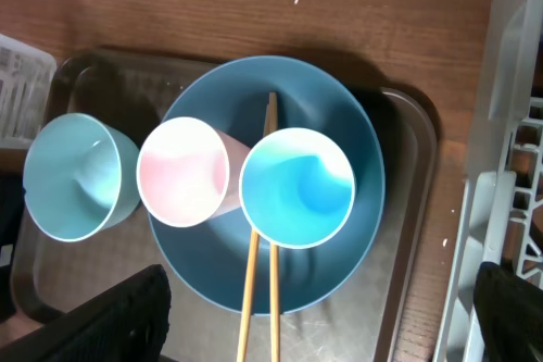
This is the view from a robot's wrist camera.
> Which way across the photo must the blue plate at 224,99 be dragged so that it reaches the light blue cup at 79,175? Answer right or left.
left
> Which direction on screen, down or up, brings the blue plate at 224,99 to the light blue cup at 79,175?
down
